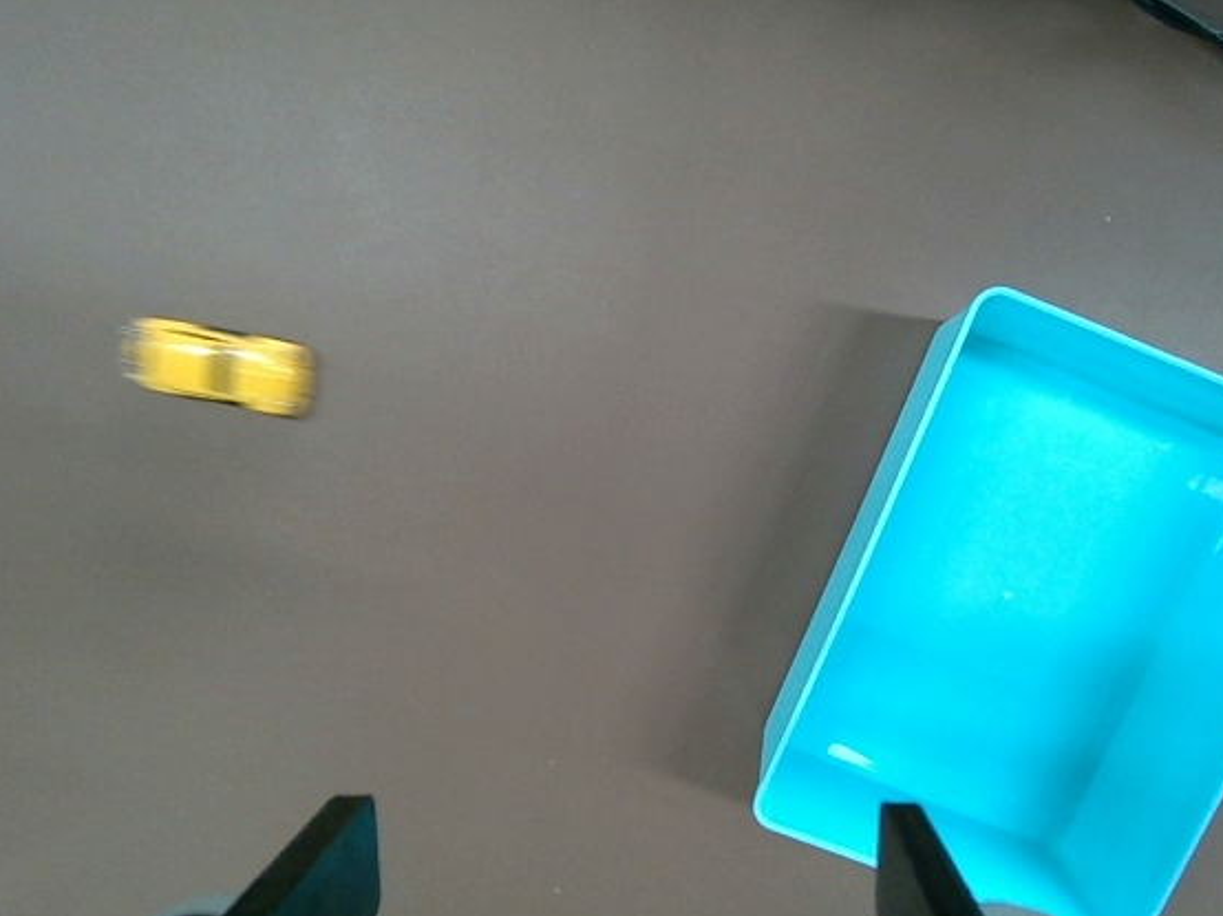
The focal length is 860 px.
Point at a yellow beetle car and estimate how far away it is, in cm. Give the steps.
Location: (261, 374)
Edge pixels: (121, 346), (311, 384)
Apparent size = sqrt((311 - 121)^2 + (384 - 346)^2) = 194 px
True size: about 13.0 cm
Distance from the camera = focal length * true size / apparent size = 860 * 13.0 / 194 = 57.6 cm
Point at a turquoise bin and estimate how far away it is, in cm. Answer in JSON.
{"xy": [1100, 546], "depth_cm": 55.6}
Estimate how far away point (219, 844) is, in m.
0.61
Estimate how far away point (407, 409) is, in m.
0.56
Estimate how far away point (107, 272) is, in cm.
55.1
